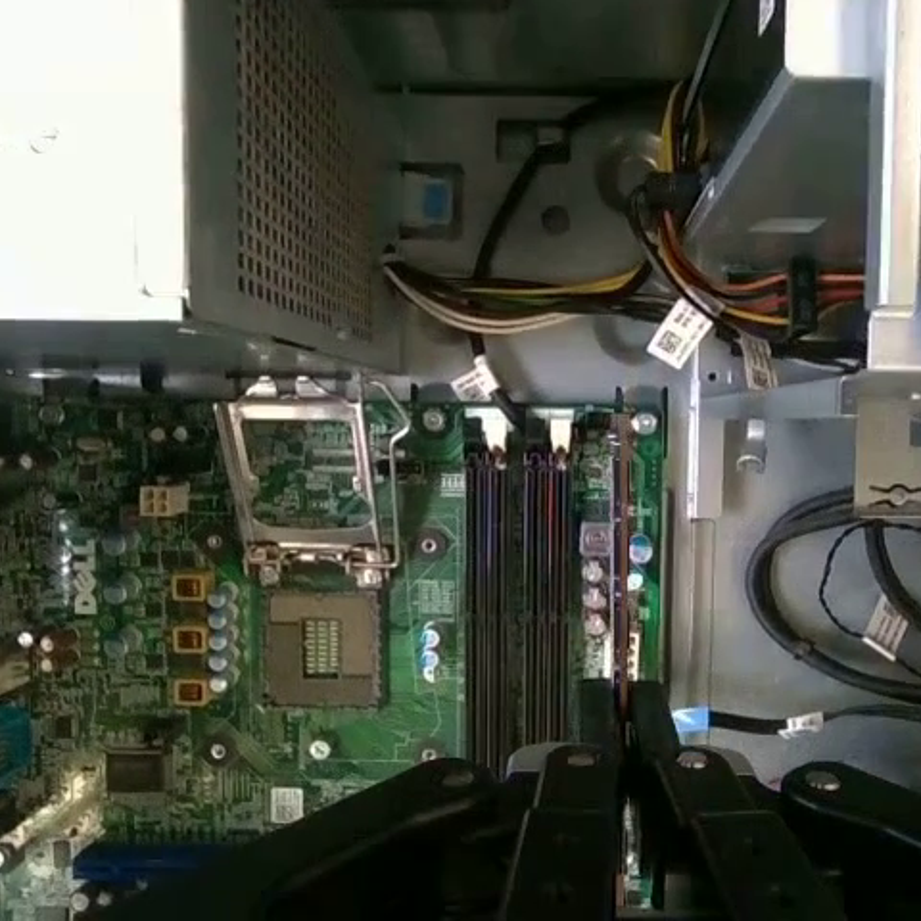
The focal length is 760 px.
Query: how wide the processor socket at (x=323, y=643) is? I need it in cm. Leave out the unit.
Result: 4
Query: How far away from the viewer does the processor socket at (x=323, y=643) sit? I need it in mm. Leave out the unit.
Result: 263
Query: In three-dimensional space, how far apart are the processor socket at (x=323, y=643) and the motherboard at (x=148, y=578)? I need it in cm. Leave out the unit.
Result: 7
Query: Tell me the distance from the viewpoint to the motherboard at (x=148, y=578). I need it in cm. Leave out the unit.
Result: 26
